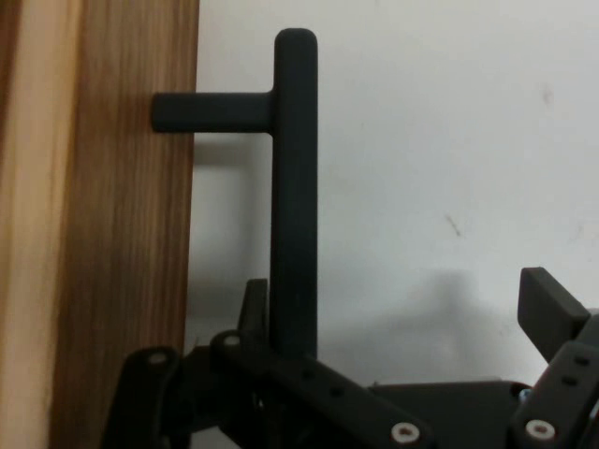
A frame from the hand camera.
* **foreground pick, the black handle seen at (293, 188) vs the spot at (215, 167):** The black handle seen at (293, 188).
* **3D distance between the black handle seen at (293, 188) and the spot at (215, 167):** 73 mm.
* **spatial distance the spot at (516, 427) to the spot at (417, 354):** 110 mm.
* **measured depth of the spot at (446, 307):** 205 mm.
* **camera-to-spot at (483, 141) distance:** 217 mm.
